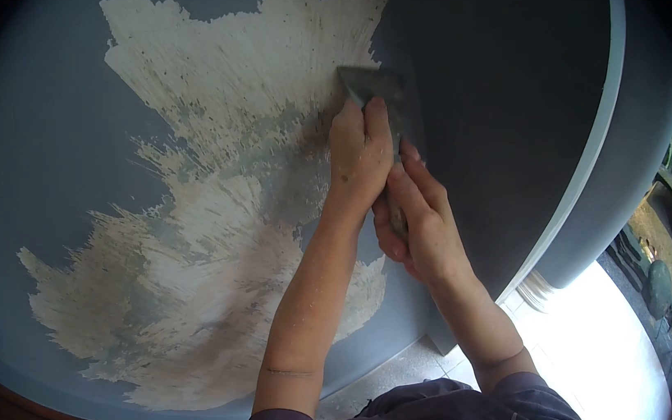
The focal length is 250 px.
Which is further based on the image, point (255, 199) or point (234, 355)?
point (234, 355)

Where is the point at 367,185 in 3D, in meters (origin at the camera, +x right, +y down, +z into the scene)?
(0.025, -0.019, 0.200)

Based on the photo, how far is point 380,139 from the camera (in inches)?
7.69

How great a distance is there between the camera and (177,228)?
8.82 inches

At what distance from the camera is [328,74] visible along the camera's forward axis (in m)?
0.215

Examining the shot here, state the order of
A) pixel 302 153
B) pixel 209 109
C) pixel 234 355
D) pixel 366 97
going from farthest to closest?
pixel 234 355
pixel 302 153
pixel 366 97
pixel 209 109

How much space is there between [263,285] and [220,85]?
0.896 ft

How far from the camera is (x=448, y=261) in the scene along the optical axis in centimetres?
17.9

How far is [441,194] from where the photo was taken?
7.59 inches

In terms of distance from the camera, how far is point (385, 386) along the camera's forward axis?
1289 mm

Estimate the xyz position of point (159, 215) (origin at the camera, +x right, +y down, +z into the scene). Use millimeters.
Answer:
(-175, 2, 206)

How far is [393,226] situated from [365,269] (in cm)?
27.6

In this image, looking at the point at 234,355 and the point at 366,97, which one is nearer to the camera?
the point at 366,97

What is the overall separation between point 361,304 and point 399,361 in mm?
1137

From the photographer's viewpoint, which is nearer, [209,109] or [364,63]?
[209,109]

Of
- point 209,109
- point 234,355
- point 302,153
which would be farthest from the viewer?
point 234,355

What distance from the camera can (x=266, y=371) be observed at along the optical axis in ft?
0.792

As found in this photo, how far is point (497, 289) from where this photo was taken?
1.333 meters

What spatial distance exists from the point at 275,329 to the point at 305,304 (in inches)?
2.21

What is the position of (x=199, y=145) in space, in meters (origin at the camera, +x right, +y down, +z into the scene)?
(-0.120, -0.059, 0.194)

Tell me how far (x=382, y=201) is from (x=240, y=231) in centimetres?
16.1

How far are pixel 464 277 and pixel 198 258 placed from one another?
0.921ft

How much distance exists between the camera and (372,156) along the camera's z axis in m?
0.193
